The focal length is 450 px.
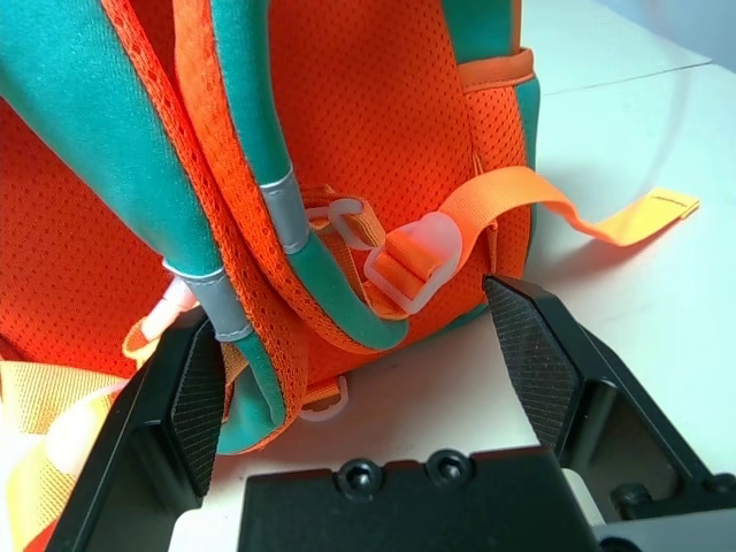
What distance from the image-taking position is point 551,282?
363mm

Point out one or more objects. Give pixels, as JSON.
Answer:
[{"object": "orange straps", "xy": [380, 276]}]
